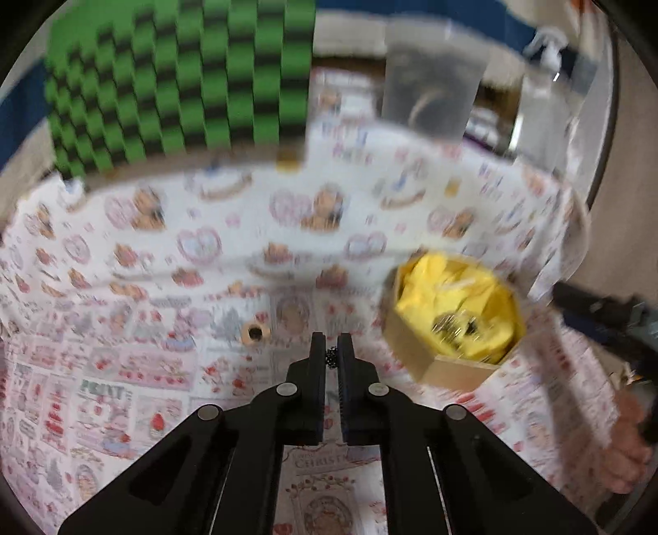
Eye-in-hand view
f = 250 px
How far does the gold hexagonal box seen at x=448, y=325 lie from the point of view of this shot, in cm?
About 18.9 cm.
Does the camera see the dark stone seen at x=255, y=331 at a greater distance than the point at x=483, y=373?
yes
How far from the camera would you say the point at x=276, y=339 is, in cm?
It's about 19.1 cm away.
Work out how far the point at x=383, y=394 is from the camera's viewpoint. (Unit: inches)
It's roughly 3.0 in from the lens.
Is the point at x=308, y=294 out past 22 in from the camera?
no
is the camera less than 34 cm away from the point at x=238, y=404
yes
